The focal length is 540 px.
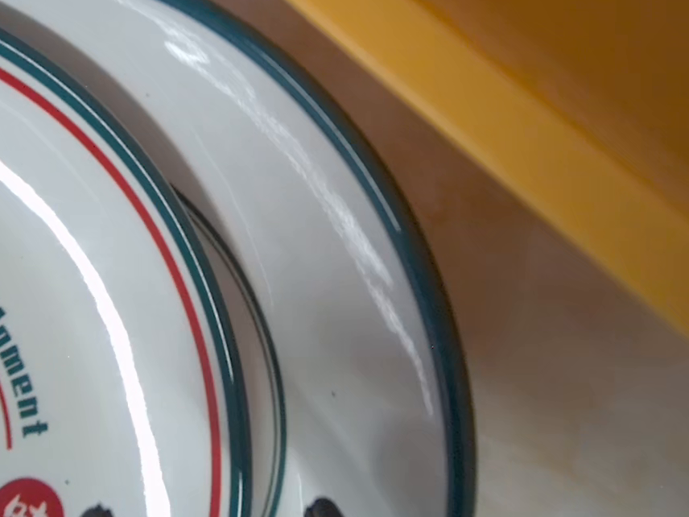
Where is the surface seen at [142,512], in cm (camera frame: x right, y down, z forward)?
(-4.5, 5.3, 11.6)

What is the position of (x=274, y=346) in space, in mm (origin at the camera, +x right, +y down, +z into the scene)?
(-16, 17, 116)

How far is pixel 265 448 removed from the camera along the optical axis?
0.387 feet

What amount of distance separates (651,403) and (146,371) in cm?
10.9

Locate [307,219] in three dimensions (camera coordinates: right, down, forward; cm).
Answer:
(-0.8, -0.7, 10.6)

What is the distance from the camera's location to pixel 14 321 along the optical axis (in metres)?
0.11

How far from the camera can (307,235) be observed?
10.7cm

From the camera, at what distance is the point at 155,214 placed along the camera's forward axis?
0.343 feet

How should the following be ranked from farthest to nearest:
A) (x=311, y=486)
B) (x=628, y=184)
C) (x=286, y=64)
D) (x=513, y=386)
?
1. (x=513, y=386)
2. (x=311, y=486)
3. (x=286, y=64)
4. (x=628, y=184)

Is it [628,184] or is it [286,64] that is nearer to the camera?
[628,184]

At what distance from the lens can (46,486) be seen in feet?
0.37

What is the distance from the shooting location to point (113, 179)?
0.10 meters

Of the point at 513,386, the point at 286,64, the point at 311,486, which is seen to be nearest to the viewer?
the point at 286,64

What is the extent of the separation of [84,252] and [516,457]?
4.27 inches

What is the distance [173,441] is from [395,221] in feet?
0.21

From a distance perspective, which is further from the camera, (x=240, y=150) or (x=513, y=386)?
(x=513, y=386)

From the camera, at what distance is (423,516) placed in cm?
10.9

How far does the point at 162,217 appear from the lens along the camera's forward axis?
0.10 m

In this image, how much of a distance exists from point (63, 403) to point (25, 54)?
72 millimetres

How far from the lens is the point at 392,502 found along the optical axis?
112mm

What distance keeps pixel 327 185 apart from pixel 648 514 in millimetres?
101

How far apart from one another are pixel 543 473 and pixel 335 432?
0.05 metres

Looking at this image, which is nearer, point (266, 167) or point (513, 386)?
point (266, 167)
